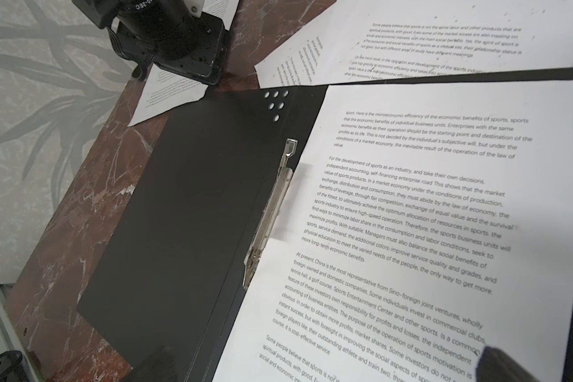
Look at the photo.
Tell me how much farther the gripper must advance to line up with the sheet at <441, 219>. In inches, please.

4.5in.

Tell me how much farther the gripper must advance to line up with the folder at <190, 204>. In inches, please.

9.7in.

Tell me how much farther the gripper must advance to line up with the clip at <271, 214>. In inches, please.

6.2in.

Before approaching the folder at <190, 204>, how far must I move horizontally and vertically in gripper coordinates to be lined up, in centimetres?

14.9cm to the left, 8.8cm down.

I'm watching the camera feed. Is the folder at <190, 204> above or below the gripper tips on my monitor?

Above.

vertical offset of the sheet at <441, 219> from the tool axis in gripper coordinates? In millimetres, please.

24mm down.

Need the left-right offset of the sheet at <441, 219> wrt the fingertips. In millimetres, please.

83mm to the right.

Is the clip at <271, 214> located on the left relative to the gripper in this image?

Yes.

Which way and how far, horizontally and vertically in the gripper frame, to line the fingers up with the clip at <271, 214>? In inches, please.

1.6in to the left, 1.8in down.

